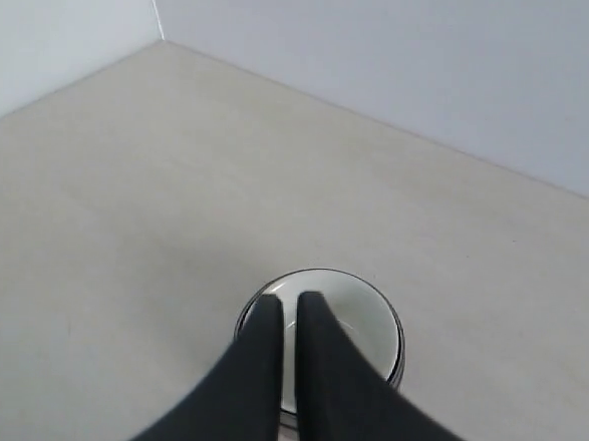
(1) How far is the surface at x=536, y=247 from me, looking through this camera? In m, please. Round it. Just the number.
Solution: 0.57
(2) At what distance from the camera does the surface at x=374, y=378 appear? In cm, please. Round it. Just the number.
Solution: 8
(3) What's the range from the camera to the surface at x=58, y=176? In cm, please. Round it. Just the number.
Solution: 72
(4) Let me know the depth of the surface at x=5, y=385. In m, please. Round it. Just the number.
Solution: 0.49
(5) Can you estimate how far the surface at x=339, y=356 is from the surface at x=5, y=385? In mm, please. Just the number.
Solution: 508
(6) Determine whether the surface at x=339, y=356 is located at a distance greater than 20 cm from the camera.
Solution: Nope
